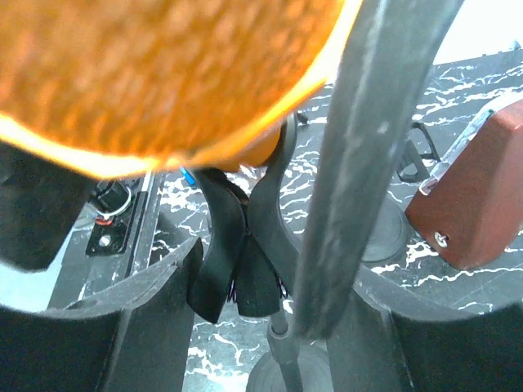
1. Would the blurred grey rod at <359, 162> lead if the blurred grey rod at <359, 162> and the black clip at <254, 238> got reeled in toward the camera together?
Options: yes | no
yes
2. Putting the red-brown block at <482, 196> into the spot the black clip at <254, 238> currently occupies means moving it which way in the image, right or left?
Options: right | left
left
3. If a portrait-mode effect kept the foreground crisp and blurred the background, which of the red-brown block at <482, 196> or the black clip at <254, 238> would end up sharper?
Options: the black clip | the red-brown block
the black clip
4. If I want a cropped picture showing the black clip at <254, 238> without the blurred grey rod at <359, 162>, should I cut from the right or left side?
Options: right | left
right
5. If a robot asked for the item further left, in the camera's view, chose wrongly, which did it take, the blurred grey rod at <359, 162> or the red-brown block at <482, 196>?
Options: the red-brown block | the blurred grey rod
the red-brown block
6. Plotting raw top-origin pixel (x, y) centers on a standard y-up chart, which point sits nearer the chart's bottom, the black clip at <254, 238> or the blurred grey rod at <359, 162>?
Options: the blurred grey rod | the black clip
the blurred grey rod
